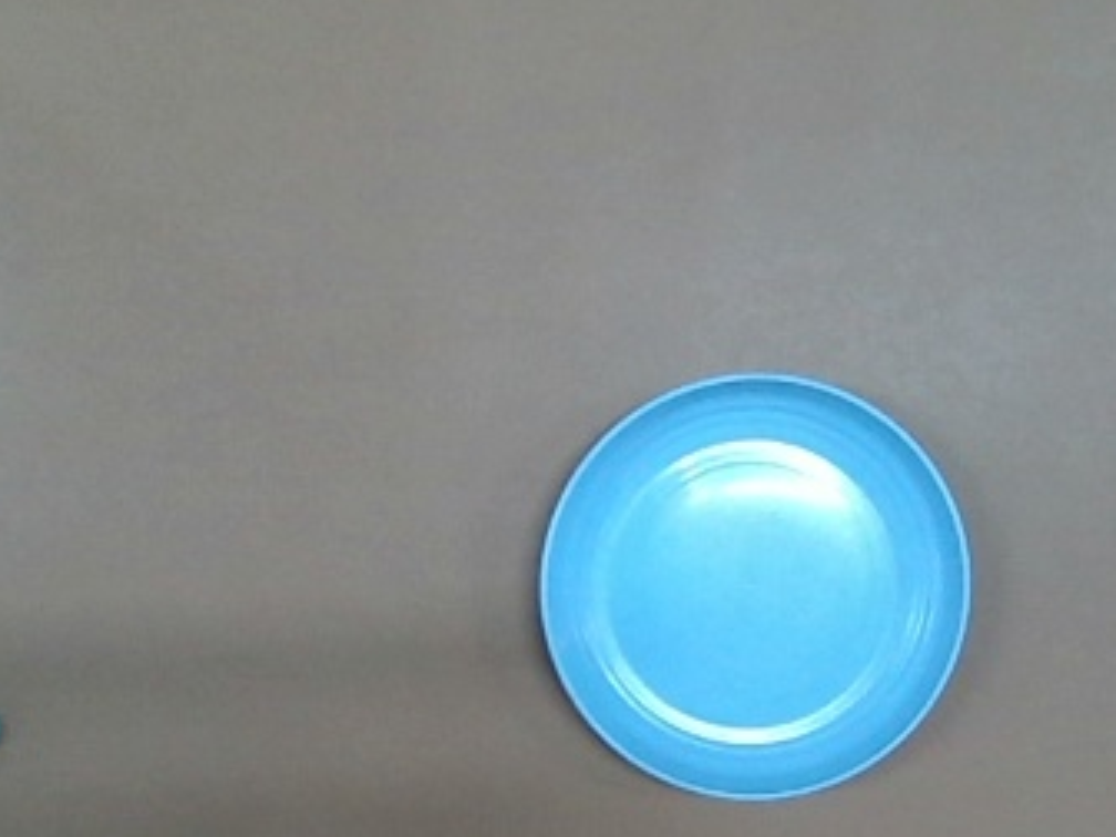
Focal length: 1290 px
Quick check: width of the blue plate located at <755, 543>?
Probably around 19.7 cm.
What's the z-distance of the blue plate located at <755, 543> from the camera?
Around 61.1 cm.
